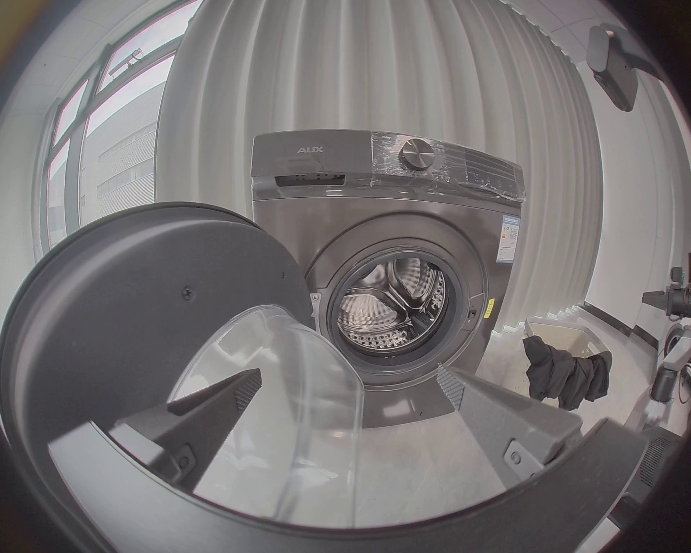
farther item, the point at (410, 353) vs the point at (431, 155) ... The point at (410, 353).
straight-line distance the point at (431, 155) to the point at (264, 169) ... 11 in.
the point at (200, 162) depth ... 22 in.
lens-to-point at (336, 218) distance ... 12 in.
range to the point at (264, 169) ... 11 in.
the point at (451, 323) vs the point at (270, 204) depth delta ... 4 in.
